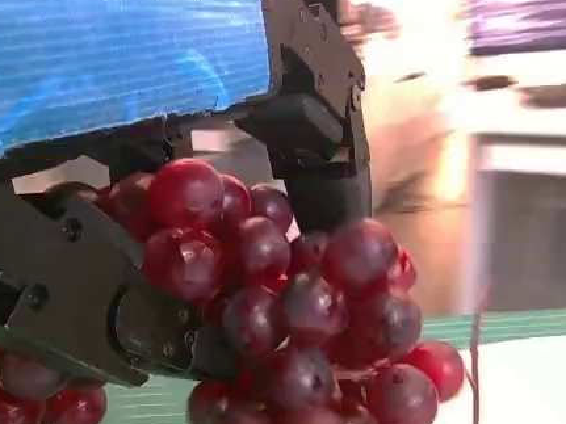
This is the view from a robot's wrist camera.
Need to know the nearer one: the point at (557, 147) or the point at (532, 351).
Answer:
The point at (532, 351).
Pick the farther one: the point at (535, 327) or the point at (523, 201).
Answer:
The point at (523, 201).
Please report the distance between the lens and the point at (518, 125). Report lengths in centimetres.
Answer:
122 centimetres.
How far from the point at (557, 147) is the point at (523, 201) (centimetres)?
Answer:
18 centimetres.
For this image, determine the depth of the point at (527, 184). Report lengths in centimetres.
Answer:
131 centimetres.
